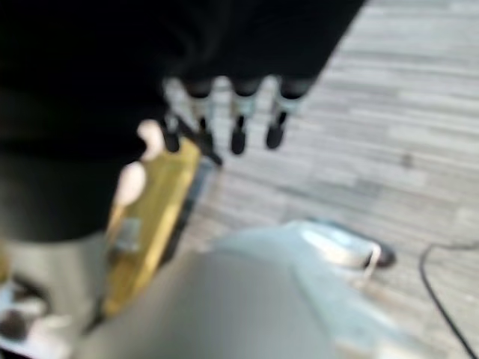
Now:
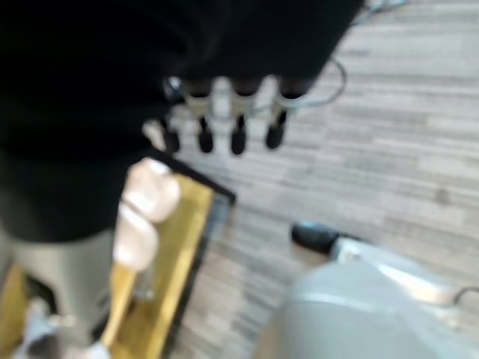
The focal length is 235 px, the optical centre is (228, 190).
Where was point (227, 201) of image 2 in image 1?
[215, 166]
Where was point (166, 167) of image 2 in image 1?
hidden
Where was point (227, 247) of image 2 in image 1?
[212, 209]
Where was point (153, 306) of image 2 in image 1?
[137, 257]
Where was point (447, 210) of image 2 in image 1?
[411, 173]
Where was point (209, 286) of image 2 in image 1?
[193, 244]
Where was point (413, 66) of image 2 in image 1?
[390, 45]
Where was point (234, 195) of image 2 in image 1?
[221, 160]
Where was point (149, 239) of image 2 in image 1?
[137, 175]
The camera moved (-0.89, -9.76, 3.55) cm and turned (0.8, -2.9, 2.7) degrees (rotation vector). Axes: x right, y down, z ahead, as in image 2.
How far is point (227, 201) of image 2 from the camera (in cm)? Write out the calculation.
In image 1: (215, 166)
Lens distortion: small
Without the rotation = (215, 166) rotated by (-0.8, 2.9, -2.7) degrees = (226, 170)
Disparity in y = 170 − 201 = -31 px
Pixels from centre = 170 − 190 = -20 px
Depth = (focal length × move down − pixels from centre × move ahead) ÷ disparity = (235 × (-9.76) − (-20) × 3.55) ÷ (-31) = (-2293.6 − (-71)) ÷ (-31) = -2222.6 ÷ (-31) = 71.7 cm
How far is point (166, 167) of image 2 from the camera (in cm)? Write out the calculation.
In image 1: hidden, so can't triangulate
Depth by eye ≈ 44.4 cm
